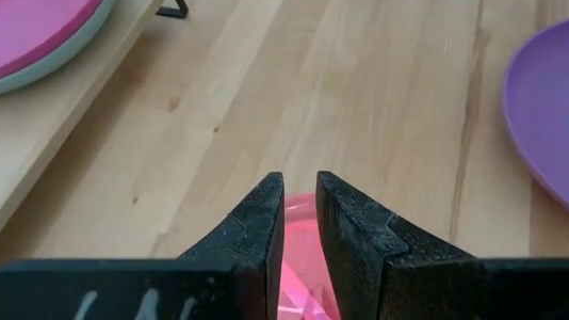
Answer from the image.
<question>Which side of centre, right or left, is the only one the part of the large purple plate seen at (555,79) is present in?</question>
<answer>right</answer>
<question>Where should a robot be, right or left of the pale teal plate seen at (58,58), to pull it away from the side edge of the picture it's nearest?</question>
<answer>right</answer>
